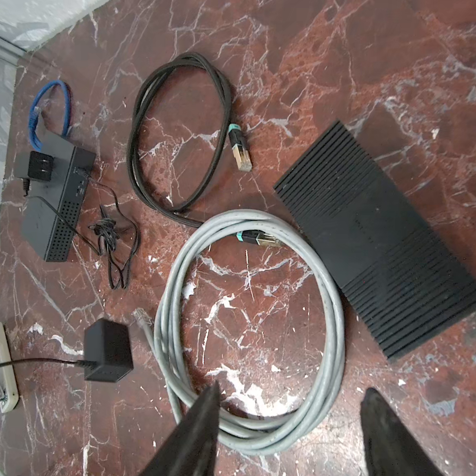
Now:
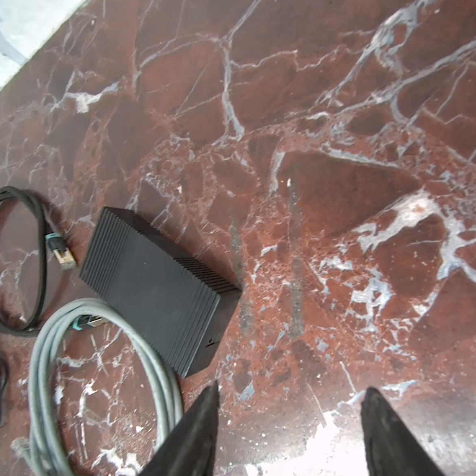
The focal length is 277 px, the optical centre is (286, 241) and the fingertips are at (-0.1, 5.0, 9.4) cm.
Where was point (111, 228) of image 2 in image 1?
[339, 150]
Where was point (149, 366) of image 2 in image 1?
[331, 321]
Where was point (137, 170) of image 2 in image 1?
[376, 87]
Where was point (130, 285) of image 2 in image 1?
[345, 225]
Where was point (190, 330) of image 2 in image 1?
[418, 315]
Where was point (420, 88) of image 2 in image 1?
out of view
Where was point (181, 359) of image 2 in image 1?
[386, 337]
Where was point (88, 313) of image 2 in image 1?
[266, 231]
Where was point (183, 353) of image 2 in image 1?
[391, 332]
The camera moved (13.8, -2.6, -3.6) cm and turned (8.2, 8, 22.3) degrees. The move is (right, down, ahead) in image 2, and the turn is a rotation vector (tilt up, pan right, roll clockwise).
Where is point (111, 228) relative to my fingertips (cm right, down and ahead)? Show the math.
Same point in image 1: (339, 150)
Lens distortion: small
With the camera's turn undone = (339, 150) rotated by (-8.2, -8, -22.3) degrees = (270, 187)
Disparity in x = 270 - 111 = 159 px
Pixels from centre = 270 - 286 = -16 px
Depth = (focal length × move right - pixels from centre × move ahead) / disparity = (277 × 13.8 - (-16) × (-3.6)) / 159 = (3822.6 - 57.6) / 159 = 3765 / 159 = 23.7 cm
Right of the camera = (x - centre x) × depth / focal length = (111 - 286) × 23.7 / 277 = -15.0 cm
Down from the camera = (y - centre y) × depth / focal length = (228 - 241) × 23.7 / 277 = -1.1 cm
Offset = (right, down, depth) - fingertips = (-15.0, -1.1, 23.7) - (-0.1, 5.0, 9.4) = (-14.9, -6.1, 14.3) cm
Between the fingers? no
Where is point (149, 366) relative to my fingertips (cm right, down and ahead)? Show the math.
Same point in image 1: (331, 321)
Lens distortion: small
With the camera's turn undone = (331, 321) rotated by (-8.2, -8, -22.3) degrees = (329, 346)
Disparity in x = 329 - 149 = 180 px
Pixels from centre = 329 - 286 = 43 px
Depth = (focal length × move right - pixels from centre × move ahead) / disparity = (277 × 13.8 - 43 × (-3.6)) / 180 = (3822.6 - (-154.8)) / 180 = 3977.4 / 180 = 22.1 cm
Right of the camera ≈ -11.0 cm
Down from the camera ≈ 9.3 cm
Offset = (right, down, depth) - fingertips = (-11.0, 9.3, 22.1) - (-0.1, 5.0, 9.4) = (-10.9, 4.3, 12.7) cm
Between the fingers? no
